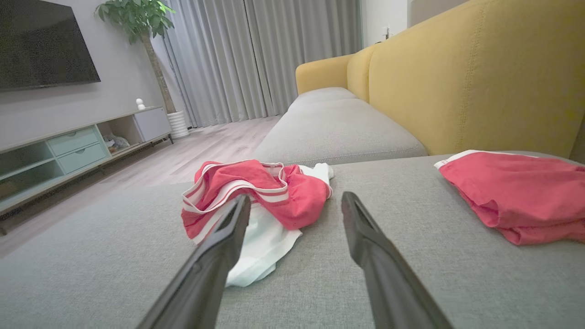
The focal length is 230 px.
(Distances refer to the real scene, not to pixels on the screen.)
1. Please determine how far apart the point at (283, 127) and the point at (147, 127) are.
approx. 231.3 cm
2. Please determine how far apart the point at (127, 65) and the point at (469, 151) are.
approx. 368.3 cm
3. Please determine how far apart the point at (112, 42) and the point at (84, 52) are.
approx. 55.1 cm
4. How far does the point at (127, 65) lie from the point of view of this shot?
approx. 277.0 cm
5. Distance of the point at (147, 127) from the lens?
approx. 258.9 cm
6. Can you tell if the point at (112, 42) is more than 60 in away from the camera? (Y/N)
Y
